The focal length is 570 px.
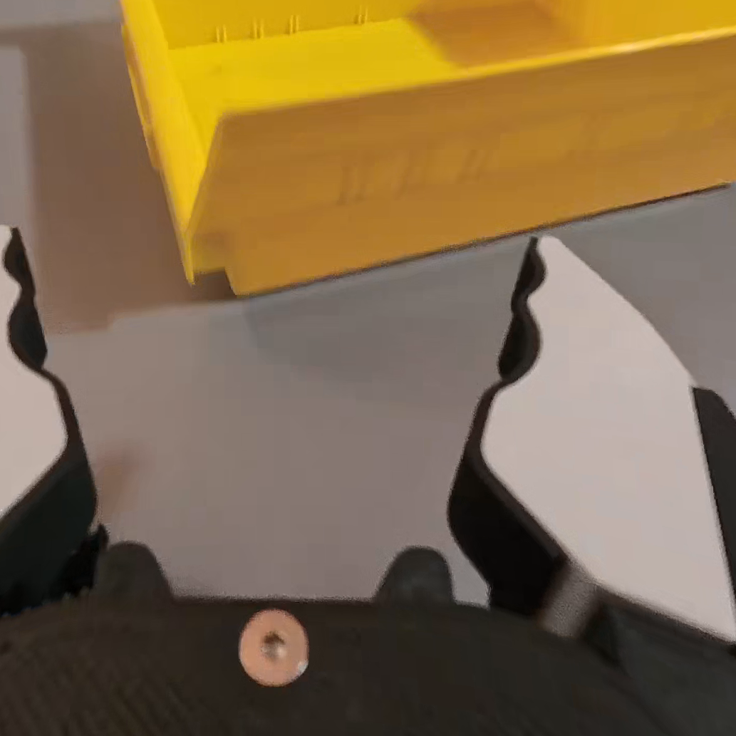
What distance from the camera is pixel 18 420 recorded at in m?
0.072

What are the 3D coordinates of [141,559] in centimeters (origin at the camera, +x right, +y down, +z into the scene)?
(-2.4, 1.9, 6.3)

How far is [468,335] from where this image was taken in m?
0.240

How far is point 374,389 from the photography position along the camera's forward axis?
221 millimetres

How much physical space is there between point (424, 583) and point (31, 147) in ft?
0.923

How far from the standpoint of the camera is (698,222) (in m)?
0.293

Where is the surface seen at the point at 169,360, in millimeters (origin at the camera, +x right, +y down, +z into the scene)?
(-76, -4, 211)

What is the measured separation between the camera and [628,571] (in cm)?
7.2

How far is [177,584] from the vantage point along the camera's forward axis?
181 mm

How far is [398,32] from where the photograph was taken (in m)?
0.334

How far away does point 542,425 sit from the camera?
85 mm

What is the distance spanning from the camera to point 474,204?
223mm

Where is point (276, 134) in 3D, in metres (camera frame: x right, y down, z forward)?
(-0.026, -0.065, 0.147)
